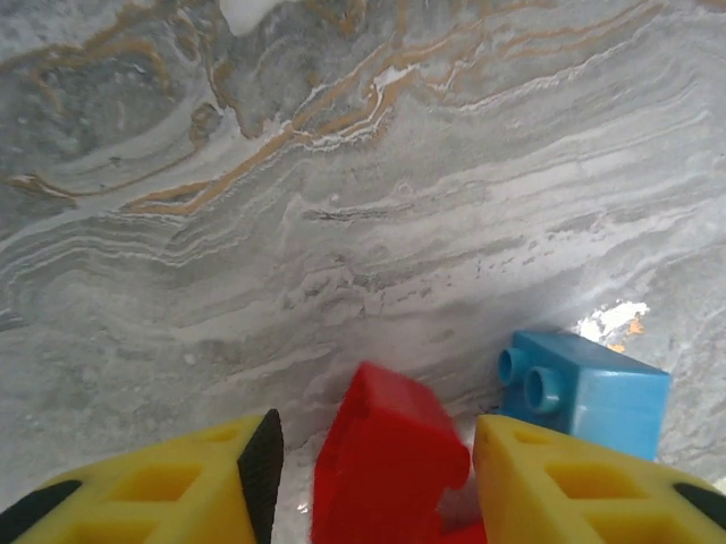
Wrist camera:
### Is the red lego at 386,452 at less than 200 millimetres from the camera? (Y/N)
Y

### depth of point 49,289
10.5 centimetres

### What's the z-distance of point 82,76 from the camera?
10.1 centimetres

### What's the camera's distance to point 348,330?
11.2 centimetres

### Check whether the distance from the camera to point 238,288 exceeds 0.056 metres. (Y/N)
Y

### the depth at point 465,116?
10.9 centimetres

